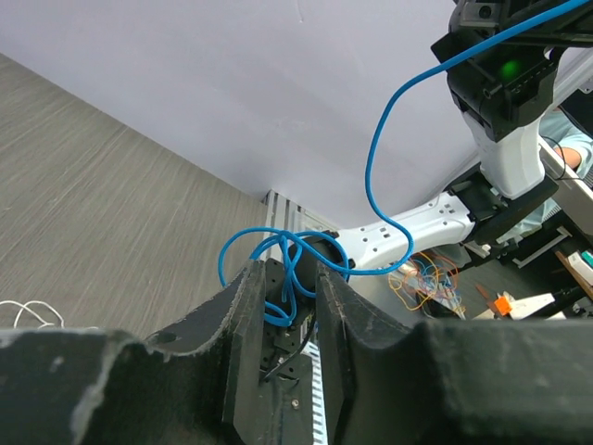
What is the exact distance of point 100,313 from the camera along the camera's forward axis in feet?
1.27

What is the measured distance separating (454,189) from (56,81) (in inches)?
26.20

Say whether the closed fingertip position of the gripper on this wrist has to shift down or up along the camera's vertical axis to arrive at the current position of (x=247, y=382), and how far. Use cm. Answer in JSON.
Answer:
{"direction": "down", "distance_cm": 2.0}

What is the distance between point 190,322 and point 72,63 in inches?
27.77

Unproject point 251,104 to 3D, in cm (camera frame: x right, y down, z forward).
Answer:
(-8.4, -22.1, 66.7)

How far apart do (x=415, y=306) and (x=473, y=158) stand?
1.122 ft

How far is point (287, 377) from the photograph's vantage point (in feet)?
1.55

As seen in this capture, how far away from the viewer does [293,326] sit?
20.30 inches

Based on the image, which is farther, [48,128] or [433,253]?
[433,253]

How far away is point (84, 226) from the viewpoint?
0.45m

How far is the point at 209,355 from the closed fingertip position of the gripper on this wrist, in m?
0.10

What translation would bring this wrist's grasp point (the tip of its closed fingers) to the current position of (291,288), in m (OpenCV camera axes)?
(-0.005, 0.066, 0.328)

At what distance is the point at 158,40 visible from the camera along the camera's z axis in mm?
598

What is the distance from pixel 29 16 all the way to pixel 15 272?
459 mm

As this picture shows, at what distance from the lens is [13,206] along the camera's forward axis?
411 millimetres

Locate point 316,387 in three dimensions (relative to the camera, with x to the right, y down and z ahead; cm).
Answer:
(2.6, 22.1, 49.1)

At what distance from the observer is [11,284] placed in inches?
13.96

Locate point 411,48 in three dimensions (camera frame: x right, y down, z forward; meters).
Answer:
(0.196, -0.300, 0.617)

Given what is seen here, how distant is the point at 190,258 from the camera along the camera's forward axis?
0.52m

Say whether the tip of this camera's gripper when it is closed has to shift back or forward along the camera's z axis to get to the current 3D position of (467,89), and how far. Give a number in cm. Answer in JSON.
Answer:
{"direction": "forward", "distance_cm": 17.2}

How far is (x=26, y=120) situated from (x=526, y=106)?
61.2 centimetres

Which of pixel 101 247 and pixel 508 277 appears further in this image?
pixel 508 277

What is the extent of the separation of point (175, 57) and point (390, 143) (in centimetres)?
42.9

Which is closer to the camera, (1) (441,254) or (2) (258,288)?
(2) (258,288)

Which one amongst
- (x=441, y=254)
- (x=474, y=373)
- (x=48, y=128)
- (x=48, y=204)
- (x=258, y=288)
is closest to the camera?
(x=474, y=373)

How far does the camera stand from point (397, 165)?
30.14 inches

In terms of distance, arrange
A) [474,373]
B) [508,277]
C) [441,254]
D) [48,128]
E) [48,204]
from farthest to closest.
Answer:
[508,277] > [441,254] > [48,128] > [48,204] > [474,373]
